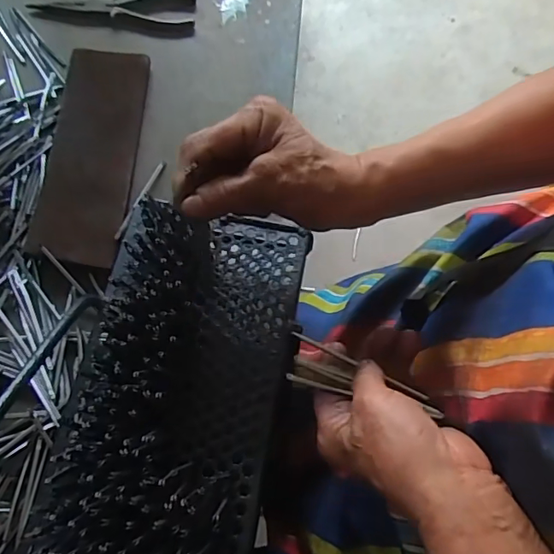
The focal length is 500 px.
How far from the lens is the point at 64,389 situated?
42.7cm

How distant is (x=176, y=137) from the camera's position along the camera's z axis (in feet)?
1.721

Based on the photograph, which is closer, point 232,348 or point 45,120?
point 232,348

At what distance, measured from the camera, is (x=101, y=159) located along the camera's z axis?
0.515m

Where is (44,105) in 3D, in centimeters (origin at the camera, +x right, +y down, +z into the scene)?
(-25.3, -18.6, 53.9)

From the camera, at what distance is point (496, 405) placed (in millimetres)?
270

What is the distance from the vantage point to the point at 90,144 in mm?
519

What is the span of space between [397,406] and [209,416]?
0.140 m

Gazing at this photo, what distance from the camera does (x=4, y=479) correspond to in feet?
1.328

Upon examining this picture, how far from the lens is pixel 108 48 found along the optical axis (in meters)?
0.571

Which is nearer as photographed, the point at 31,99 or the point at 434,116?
the point at 31,99

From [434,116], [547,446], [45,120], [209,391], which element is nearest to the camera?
[547,446]

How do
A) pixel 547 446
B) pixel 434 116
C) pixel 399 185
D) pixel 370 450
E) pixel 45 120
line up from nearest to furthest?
1. pixel 547 446
2. pixel 370 450
3. pixel 399 185
4. pixel 45 120
5. pixel 434 116

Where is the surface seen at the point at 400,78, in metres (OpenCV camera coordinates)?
(0.299, -0.481, 1.202)

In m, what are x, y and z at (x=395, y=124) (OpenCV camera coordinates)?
(0.274, -0.354, 1.151)

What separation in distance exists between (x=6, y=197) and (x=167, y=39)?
0.839 feet

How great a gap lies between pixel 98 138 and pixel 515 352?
44.6 cm

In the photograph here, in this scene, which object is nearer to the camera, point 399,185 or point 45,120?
point 399,185

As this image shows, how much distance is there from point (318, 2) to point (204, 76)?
0.893 metres

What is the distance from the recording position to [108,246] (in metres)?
0.471

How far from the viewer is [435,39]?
1.252 metres

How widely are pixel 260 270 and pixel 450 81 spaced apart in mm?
1036

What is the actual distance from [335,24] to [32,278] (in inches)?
43.06
